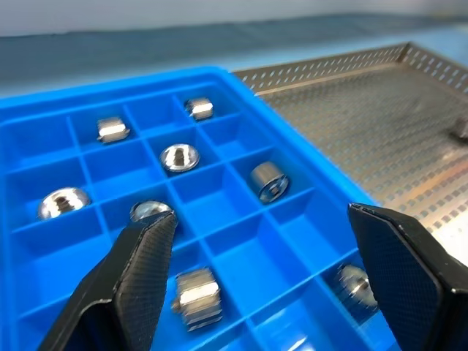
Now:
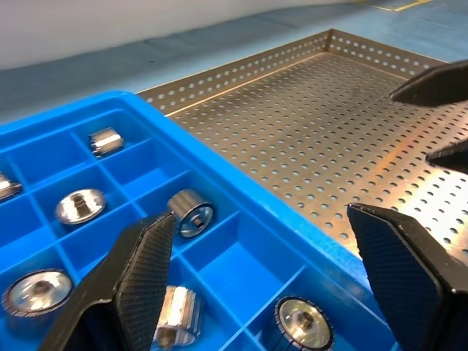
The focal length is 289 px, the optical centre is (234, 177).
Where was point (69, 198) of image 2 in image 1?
[173, 149]
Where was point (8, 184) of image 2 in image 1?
[124, 127]
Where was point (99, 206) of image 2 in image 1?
[194, 161]
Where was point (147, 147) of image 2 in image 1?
[235, 120]
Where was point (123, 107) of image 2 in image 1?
[218, 81]
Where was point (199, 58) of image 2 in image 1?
[276, 49]
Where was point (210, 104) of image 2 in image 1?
[284, 94]
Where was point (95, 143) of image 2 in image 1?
[192, 108]
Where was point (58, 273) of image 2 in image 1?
[165, 205]
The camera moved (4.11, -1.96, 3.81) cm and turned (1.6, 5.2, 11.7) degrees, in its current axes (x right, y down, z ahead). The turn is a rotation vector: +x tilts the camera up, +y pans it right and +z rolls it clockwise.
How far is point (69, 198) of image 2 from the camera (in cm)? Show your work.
Same point in image 1: (173, 149)
Lens distortion: small
Without the rotation = (173, 149) rotated by (-1.6, -5.2, -11.7) degrees = (142, 172)
Disparity in x = 142 - 69 = 73 px
Pixels from centre = 142 - 234 = -92 px
Depth = (focal length × move right - pixels from centre × move ahead) / disparity = (289 × 4.11 - (-92) × 3.81) / 73 = (1187.79 - (-350.52)) / 73 = 1538.31 / 73 = 21.1 cm
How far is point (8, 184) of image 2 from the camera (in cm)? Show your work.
Same point in image 1: (124, 127)
Lens distortion: small
Without the rotation = (124, 127) rotated by (-1.6, -5.2, -11.7) degrees = (86, 160)
Disparity in x = 86 - 8 = 78 px
Pixels from centre = 86 - 234 = -148 px
Depth = (focal length × move right - pixels from centre × move ahead) / disparity = (289 × 4.11 - (-148) × 3.81) / 78 = (1187.79 - (-563.88)) / 78 = 1751.67 / 78 = 22.5 cm
